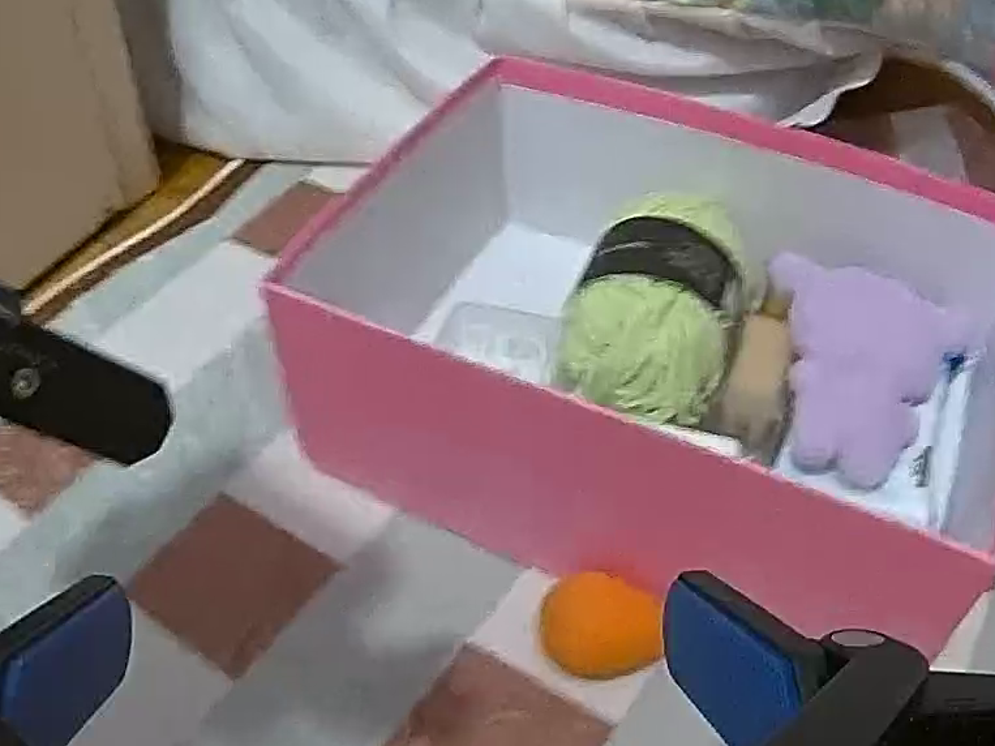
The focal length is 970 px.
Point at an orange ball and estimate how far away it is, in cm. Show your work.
Position in the image: (600, 624)
Endpoints: (597, 571), (597, 680)
Size in the image = 680 − 571 = 109 px
Real size ≈ 4.1 cm
Distance from the camera = focal length × real size / size in the image = 970 × 4.1 / 109 = 36.5 cm
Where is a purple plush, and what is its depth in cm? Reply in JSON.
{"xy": [865, 380], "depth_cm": 38.0}
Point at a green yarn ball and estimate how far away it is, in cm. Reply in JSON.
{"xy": [656, 314], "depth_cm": 39.9}
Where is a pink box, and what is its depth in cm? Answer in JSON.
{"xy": [604, 484], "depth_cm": 32.6}
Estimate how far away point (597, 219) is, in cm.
51.0
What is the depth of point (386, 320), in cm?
46.2
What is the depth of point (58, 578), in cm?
40.5
